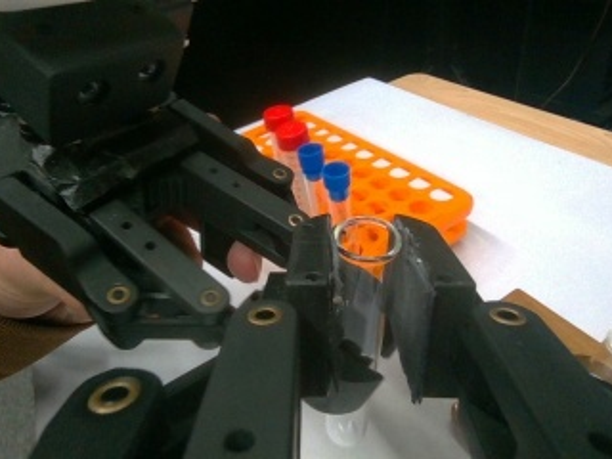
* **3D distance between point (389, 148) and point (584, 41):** 1227 millimetres
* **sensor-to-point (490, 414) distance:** 66 millimetres
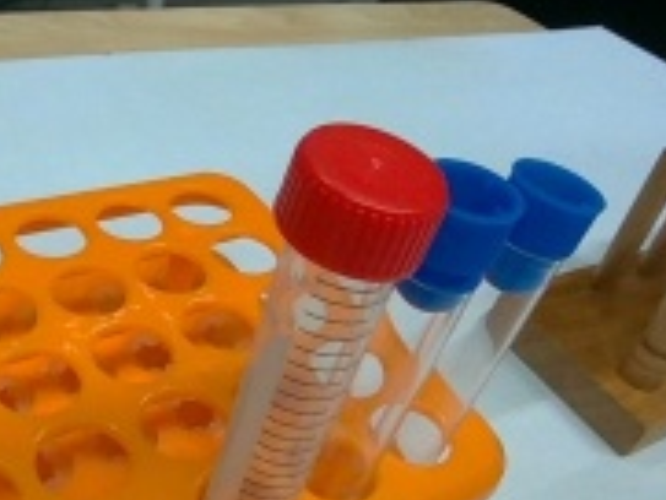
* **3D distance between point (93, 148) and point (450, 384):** 214 millimetres
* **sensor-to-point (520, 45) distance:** 558 millimetres
